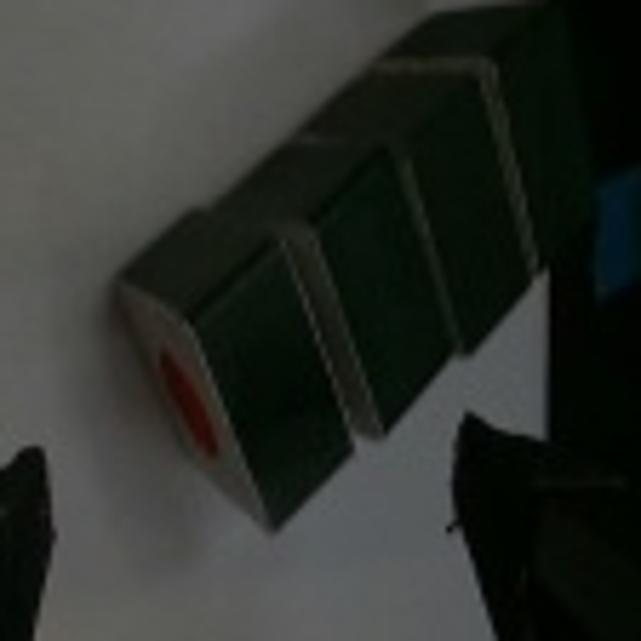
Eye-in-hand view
closer to camera: the spot at pixel 266,323 or the spot at pixel 14,620?
[a] the spot at pixel 266,323
[b] the spot at pixel 14,620
Answer: b
Am I right that the spot at pixel 517,260 is closer to the camera than the spot at pixel 529,380, or not?
[a] Yes
[b] No
Answer: a
Estimate the camera's range to the spot at pixel 65,317.
[a] 183 mm
[b] 127 mm
[c] 88 mm
[d] 61 mm
Answer: a
For my depth test, please say which of the spot at pixel 569,329 and the spot at pixel 191,535 is the farther object.
[a] the spot at pixel 569,329
[b] the spot at pixel 191,535
Answer: a
